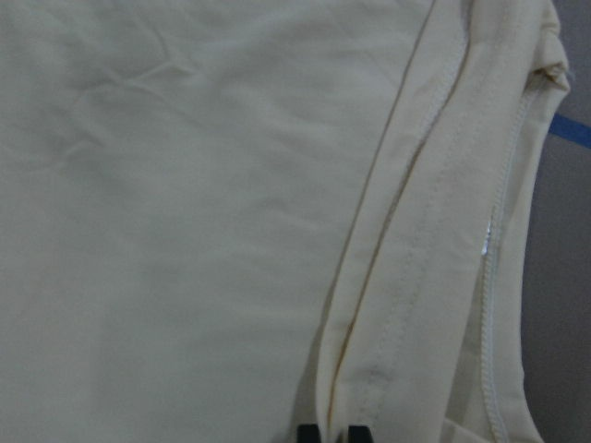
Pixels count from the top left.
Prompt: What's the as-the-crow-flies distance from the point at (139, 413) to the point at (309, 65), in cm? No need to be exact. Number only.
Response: 16

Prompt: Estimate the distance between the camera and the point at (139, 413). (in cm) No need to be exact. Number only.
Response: 16

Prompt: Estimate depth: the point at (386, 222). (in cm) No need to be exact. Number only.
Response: 18

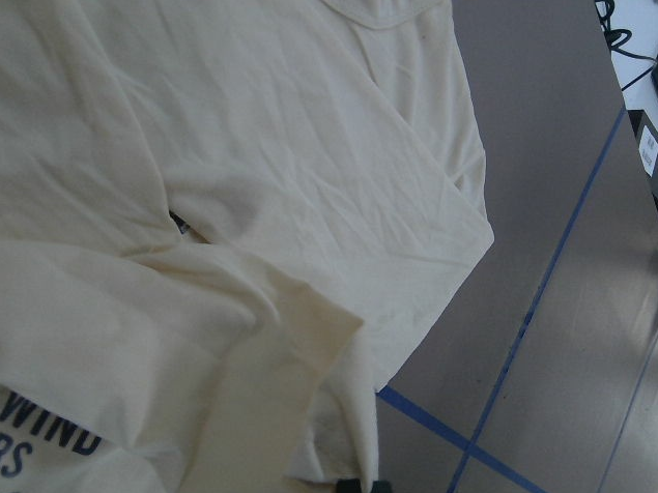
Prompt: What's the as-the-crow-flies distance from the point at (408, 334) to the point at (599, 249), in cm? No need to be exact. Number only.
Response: 34

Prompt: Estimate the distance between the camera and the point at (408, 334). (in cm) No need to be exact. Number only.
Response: 31

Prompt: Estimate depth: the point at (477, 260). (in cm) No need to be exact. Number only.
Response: 36

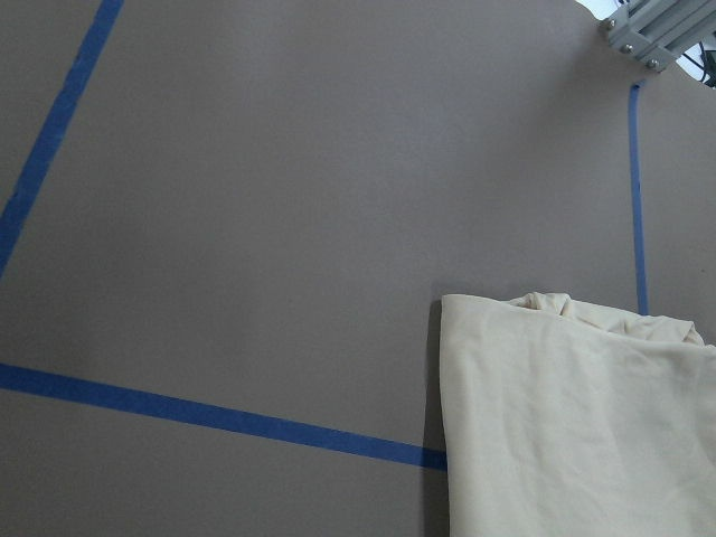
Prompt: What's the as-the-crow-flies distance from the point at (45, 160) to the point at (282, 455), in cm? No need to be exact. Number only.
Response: 18

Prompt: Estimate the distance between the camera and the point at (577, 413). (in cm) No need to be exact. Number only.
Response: 32

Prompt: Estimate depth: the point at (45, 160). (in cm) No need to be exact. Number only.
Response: 25

